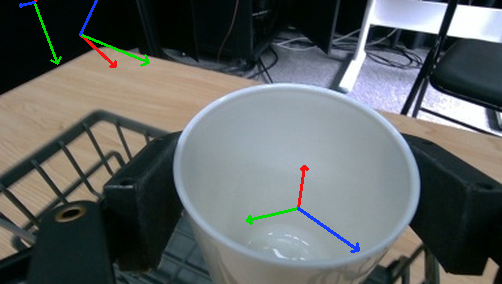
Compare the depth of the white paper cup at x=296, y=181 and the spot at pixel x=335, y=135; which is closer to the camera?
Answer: Pretty sure it's the spot at pixel x=335, y=135.
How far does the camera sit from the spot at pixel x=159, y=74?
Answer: Maybe 45.8 cm.
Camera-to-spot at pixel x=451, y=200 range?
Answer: About 6.9 cm.
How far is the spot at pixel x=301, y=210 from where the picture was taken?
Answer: 14.0 cm.
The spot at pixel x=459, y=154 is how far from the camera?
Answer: It's roughly 31.5 cm from the lens.
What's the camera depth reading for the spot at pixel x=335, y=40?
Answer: 198.0 cm, roughly.
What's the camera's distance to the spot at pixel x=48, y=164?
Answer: 31.4 cm or so.
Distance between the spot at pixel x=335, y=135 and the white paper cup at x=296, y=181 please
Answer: That's roughly 3.5 cm.
